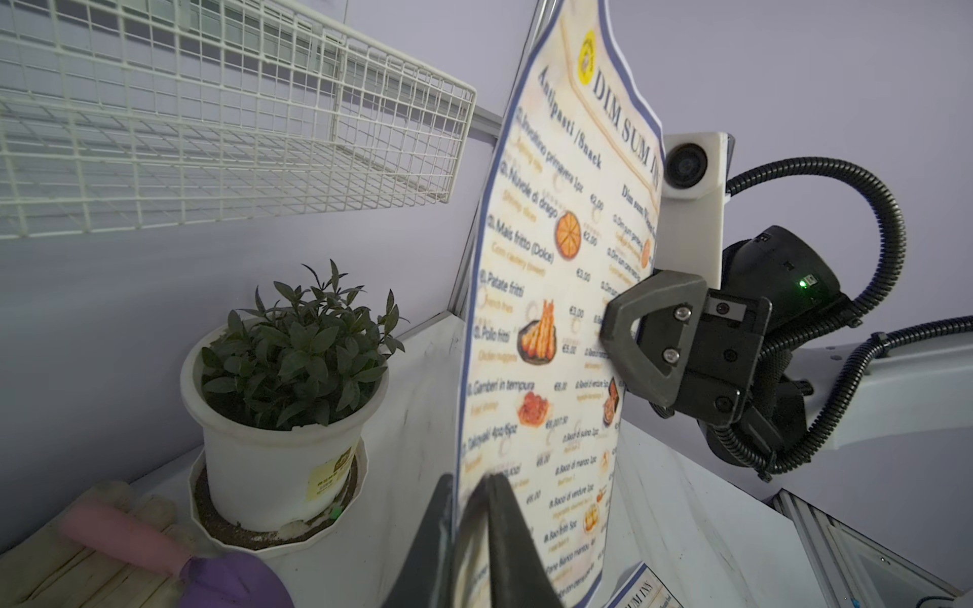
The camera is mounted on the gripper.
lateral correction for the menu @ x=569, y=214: right
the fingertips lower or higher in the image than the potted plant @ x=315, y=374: lower
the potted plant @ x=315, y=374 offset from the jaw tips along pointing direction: 14.9 cm
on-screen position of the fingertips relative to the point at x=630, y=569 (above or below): above
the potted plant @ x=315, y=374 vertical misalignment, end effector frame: down 8.0 cm
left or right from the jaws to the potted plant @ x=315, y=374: left
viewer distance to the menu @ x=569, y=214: 10.9 cm
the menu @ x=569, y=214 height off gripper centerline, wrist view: up 6.2 cm
